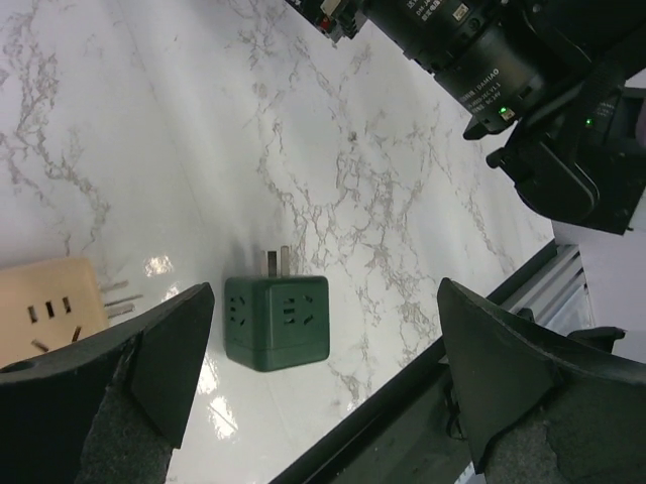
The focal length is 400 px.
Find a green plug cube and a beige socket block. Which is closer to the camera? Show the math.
Green plug cube: at (278, 323), depth ≈ 24.2 cm
Beige socket block: at (45, 303), depth ≈ 17.1 cm
Comparison: 17.1 < 24.2
Closer to the camera: beige socket block
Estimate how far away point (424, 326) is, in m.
0.411
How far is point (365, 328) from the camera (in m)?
0.362
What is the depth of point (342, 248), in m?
0.350
